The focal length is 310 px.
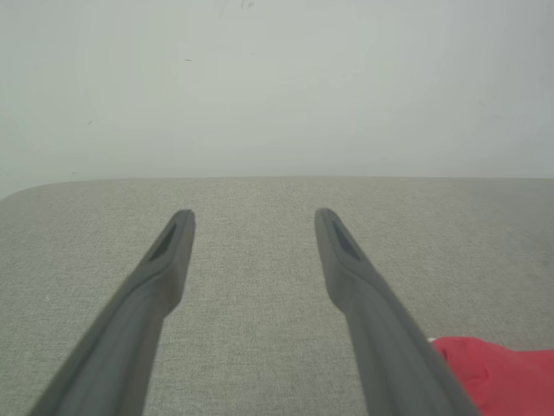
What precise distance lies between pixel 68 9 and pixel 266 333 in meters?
0.614

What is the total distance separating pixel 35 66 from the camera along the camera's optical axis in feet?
1.743

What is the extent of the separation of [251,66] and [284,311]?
1.511ft

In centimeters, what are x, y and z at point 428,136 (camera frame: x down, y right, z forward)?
(-15.4, 32.4, 65.8)

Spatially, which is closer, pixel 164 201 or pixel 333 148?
pixel 164 201

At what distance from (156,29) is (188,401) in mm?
563

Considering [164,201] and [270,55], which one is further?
[270,55]

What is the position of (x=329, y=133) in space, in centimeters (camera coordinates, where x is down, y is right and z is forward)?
(-15.6, 11.0, 63.8)

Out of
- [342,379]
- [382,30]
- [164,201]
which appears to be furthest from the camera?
[382,30]

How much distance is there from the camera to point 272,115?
60.8cm

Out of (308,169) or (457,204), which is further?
(308,169)

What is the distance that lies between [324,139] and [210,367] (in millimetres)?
517

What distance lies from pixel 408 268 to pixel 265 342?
0.165 m

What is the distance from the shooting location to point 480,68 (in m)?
0.590

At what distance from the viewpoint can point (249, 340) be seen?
9.54 inches

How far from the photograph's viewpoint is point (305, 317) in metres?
0.261

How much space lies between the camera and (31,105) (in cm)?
56.9

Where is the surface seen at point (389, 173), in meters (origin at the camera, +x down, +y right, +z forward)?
(-0.080, 0.253, 0.699)

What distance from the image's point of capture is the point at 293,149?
65.0 cm

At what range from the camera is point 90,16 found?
49.5cm

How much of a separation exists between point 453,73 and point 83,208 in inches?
27.14

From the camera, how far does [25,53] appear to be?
51.8 cm

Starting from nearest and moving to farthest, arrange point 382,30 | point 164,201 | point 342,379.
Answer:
point 342,379 → point 164,201 → point 382,30
